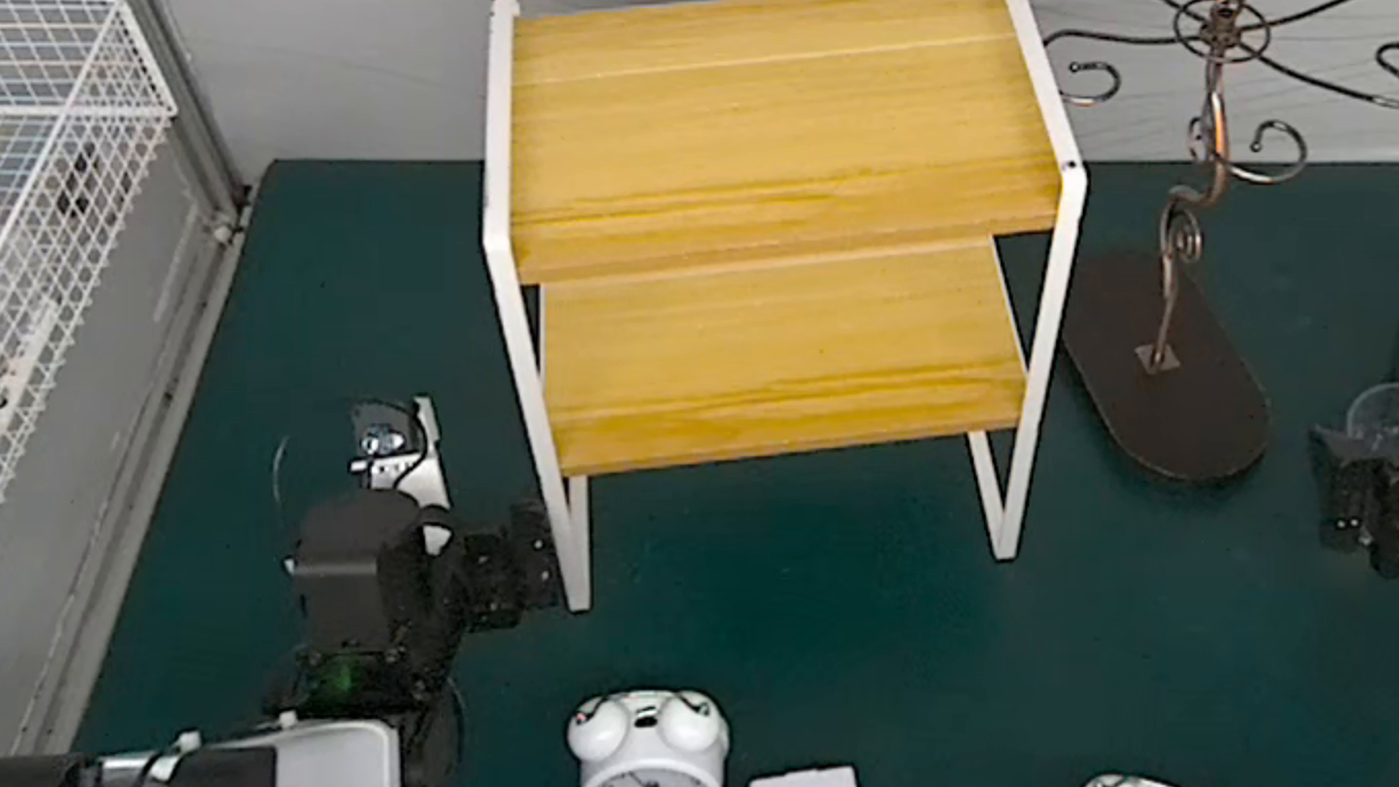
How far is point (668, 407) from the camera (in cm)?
89.0
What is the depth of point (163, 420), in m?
1.136
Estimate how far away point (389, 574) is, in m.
0.728
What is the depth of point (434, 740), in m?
0.717
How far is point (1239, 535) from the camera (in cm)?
103.6
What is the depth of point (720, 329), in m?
0.924
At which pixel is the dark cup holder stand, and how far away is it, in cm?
(1182, 366), 109.6 cm
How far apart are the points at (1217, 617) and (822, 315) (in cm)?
34.3
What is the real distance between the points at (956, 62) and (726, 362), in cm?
23.2
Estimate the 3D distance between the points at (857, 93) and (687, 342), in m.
0.203
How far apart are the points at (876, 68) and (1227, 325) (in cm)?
42.1
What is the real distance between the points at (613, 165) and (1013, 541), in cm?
38.2
